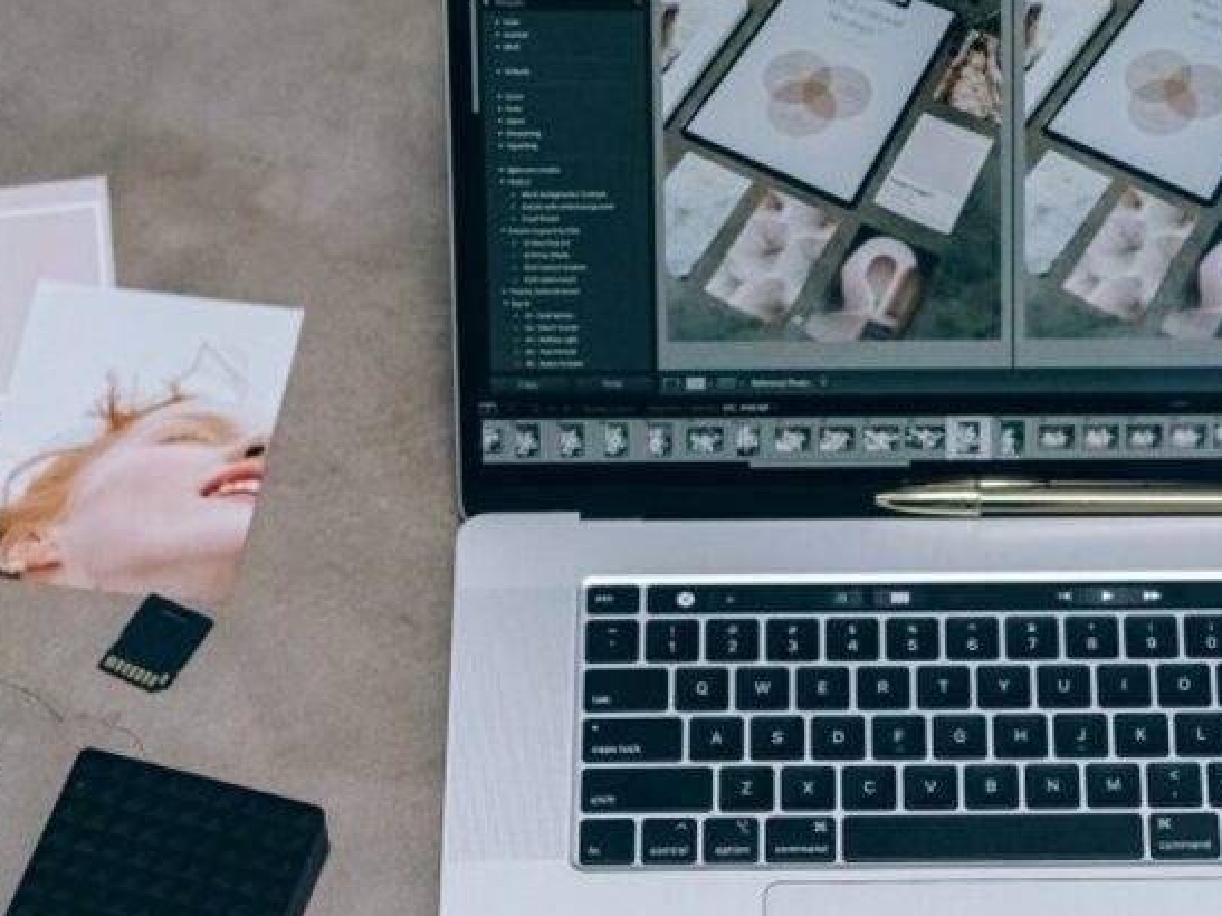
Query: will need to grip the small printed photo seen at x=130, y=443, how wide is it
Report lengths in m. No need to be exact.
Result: 0.09 m.
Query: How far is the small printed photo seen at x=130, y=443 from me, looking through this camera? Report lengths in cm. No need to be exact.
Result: 127 cm.
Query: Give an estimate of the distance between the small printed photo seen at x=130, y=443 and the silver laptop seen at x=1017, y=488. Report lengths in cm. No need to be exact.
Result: 29 cm.
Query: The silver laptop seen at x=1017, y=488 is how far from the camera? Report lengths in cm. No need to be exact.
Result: 122 cm.
